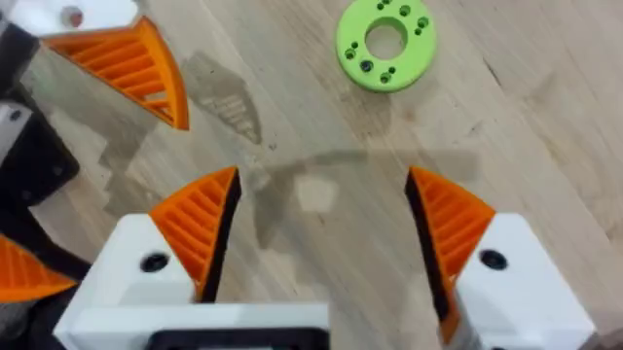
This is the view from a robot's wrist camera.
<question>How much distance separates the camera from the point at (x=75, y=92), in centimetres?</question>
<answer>35.7 cm</answer>
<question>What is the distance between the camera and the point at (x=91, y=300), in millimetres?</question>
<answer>102 mm</answer>
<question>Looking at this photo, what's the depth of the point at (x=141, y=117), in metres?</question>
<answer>0.354 m</answer>
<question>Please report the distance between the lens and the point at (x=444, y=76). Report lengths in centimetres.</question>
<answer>33.5 cm</answer>
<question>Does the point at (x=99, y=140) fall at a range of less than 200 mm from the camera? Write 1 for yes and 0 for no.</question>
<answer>0</answer>
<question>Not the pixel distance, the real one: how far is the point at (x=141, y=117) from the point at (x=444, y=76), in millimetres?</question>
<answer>297 mm</answer>
